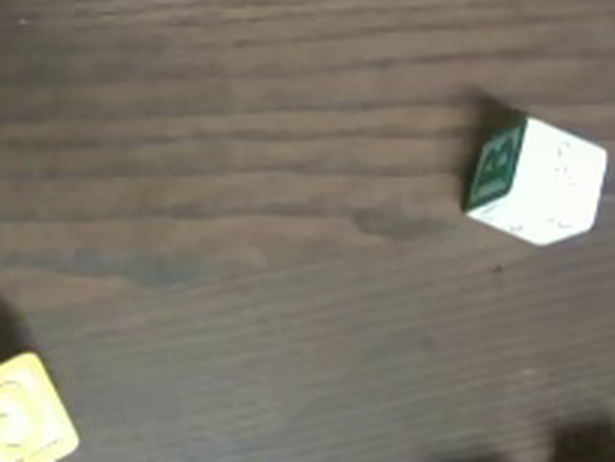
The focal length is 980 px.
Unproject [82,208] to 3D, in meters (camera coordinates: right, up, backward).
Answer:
(-0.073, 0.007, -0.310)

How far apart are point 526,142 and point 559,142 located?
0.012 metres

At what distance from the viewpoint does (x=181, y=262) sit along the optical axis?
0.319 meters

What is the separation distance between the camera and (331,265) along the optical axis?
0.339 m

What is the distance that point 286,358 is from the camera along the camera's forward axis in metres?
0.326

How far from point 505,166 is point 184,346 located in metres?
0.123

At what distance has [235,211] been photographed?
330 millimetres

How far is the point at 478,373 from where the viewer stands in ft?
1.153

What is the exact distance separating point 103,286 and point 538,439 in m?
0.157

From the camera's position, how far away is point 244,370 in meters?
0.320

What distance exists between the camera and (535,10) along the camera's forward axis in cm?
39.3

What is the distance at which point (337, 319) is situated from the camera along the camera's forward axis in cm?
33.6

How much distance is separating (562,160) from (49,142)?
0.168 metres

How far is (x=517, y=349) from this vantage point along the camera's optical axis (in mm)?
359

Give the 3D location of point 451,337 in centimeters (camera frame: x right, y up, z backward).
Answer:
(4.6, -3.6, -35.1)

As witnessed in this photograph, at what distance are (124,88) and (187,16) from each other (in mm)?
36

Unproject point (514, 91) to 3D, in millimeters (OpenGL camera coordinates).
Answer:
(72, 51, -381)

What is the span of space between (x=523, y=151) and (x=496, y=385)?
0.080 metres
